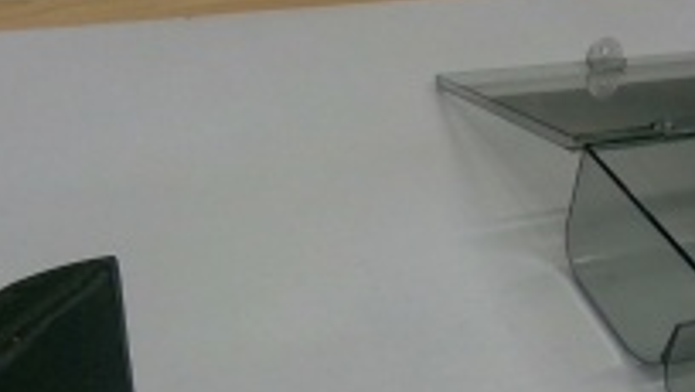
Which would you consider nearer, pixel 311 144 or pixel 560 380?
pixel 560 380

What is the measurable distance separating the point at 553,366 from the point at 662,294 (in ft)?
0.126

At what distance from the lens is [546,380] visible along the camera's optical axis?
203 millimetres

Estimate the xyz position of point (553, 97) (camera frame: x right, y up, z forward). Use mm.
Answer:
(93, 44, 330)

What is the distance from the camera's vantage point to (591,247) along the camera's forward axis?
223 millimetres

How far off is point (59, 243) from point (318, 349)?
9.8 cm

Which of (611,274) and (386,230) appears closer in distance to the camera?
(611,274)

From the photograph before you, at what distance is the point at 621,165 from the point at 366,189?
0.306ft

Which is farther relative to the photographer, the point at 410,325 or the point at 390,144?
the point at 390,144

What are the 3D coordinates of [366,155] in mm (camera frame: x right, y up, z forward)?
(8, 16, 296)

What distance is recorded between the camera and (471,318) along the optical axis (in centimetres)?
22.3

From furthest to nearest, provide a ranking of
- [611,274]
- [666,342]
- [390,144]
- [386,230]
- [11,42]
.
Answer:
[11,42]
[390,144]
[386,230]
[611,274]
[666,342]

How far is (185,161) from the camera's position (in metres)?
0.290

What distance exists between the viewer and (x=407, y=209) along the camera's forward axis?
0.267 metres

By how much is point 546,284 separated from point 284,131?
0.128 m

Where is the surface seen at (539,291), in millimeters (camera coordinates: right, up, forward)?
(62, -31, 232)

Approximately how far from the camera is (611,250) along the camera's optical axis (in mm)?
211

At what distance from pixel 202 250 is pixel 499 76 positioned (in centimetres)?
17.2

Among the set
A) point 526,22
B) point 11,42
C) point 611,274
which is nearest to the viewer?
point 611,274

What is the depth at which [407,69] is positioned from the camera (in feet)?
1.166

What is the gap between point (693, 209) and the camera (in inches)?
9.81

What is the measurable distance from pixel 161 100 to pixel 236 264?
0.112 meters

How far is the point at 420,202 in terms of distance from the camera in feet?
0.890
